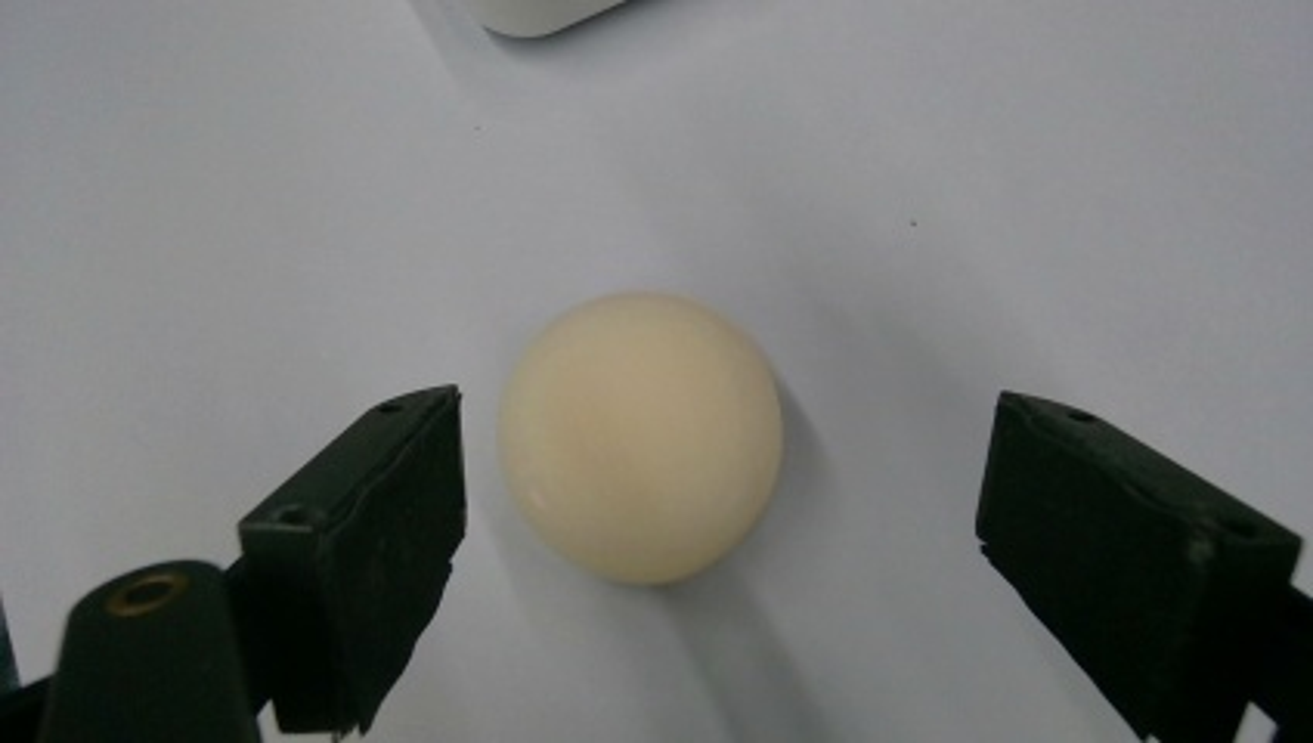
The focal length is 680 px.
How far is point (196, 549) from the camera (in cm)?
17.5
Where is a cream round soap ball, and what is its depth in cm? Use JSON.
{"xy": [639, 431], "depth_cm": 14.8}
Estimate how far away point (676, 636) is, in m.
0.169
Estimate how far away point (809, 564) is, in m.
0.174
